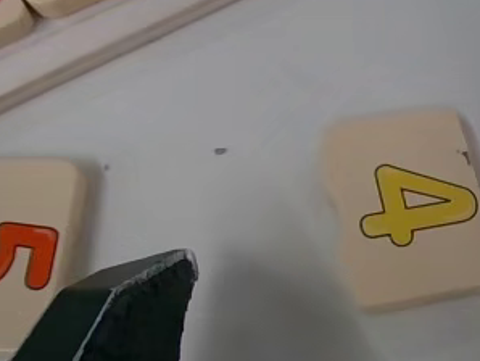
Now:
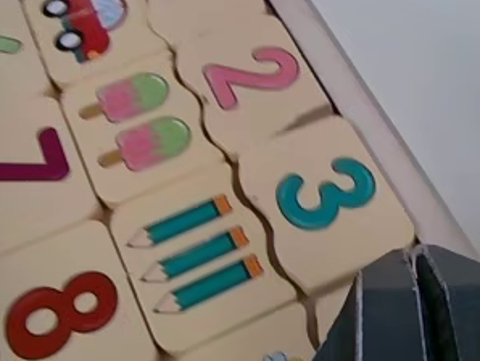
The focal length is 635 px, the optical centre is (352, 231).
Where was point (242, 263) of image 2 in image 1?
out of view
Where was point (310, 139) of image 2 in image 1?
out of view
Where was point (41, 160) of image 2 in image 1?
out of view
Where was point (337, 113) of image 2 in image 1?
out of view
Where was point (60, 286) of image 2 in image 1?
out of view
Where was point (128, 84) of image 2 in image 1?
out of view
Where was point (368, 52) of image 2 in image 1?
out of view
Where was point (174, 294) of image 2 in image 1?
out of view
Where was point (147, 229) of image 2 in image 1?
out of view
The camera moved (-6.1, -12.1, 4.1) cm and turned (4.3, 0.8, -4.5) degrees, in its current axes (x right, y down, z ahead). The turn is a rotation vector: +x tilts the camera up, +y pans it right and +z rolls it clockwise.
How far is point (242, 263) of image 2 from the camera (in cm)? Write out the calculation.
In image 1: out of view, so can't triangulate
Estimated depth ~ 12.6 cm
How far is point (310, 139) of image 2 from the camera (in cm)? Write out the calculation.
In image 1: out of view, so can't triangulate
Estimated depth ~ 13.9 cm
